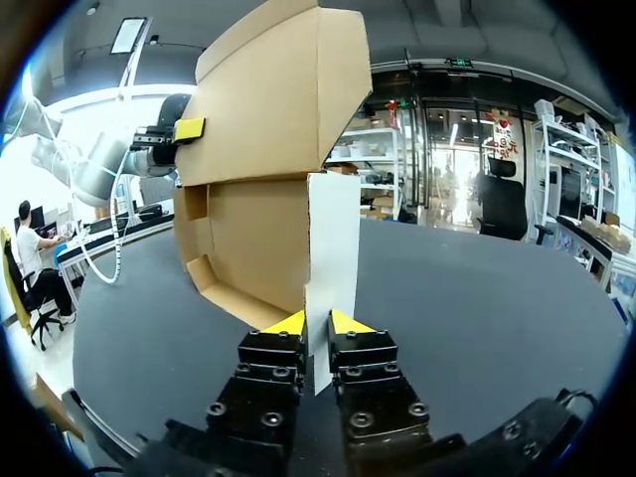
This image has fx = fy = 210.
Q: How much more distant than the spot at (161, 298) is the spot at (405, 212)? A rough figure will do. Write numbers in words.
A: two hundred thirty centimetres
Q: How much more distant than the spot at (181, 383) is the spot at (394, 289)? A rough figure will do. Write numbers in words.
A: thirteen centimetres
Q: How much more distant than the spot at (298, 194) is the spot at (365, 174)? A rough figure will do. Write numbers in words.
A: two hundred fifty-five centimetres
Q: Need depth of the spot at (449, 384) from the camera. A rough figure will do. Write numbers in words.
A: ten centimetres
